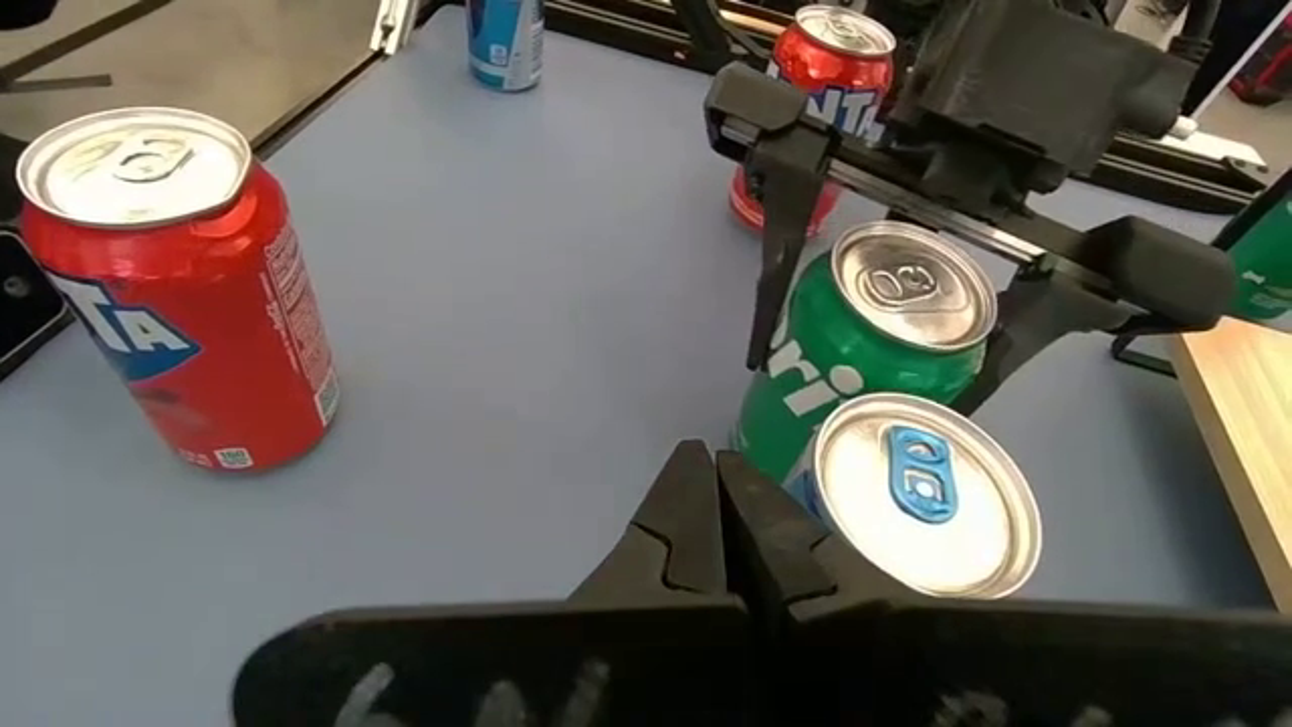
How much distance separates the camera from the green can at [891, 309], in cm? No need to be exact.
20 cm.
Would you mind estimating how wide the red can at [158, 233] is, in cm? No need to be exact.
7 cm.
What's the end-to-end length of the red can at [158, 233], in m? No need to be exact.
0.13 m.
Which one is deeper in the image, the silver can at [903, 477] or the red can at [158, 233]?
The red can.
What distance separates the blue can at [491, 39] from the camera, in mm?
449 mm.
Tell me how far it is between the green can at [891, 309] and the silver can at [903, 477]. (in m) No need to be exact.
0.07 m.
